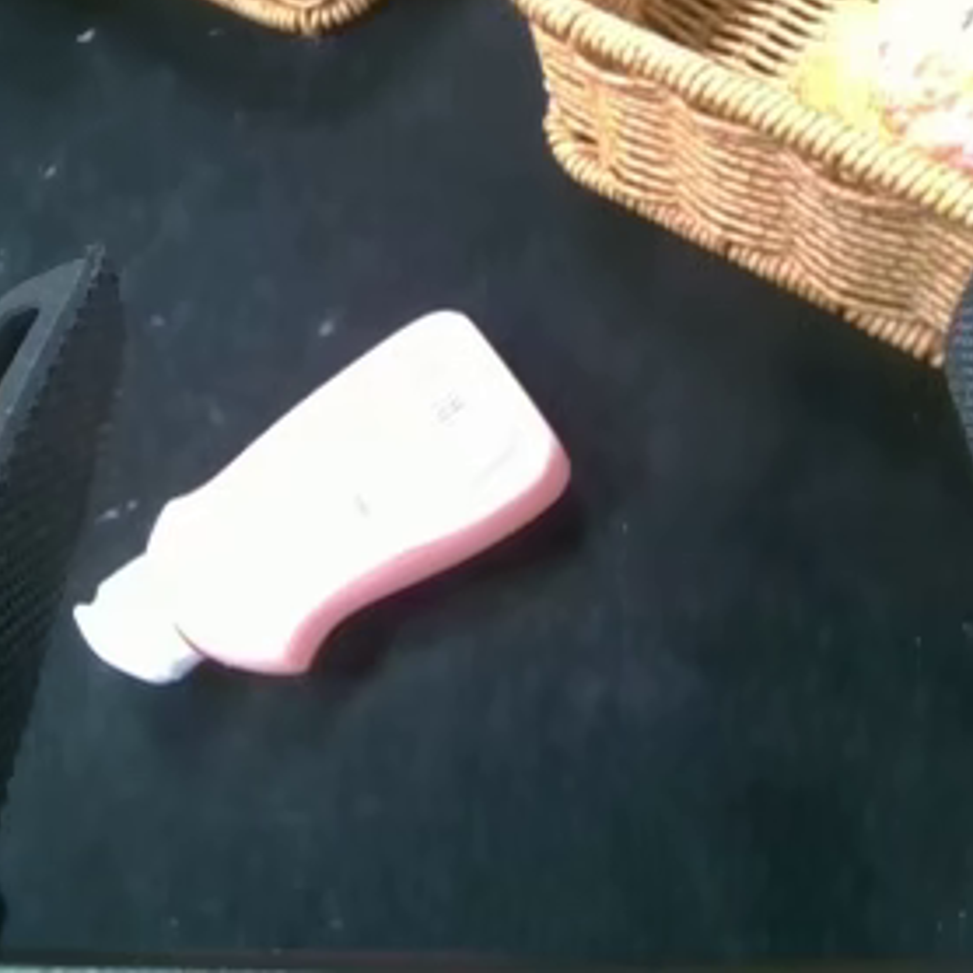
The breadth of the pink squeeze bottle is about 4.5 centimeters.
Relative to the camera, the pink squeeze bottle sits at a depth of 25.4 centimeters.
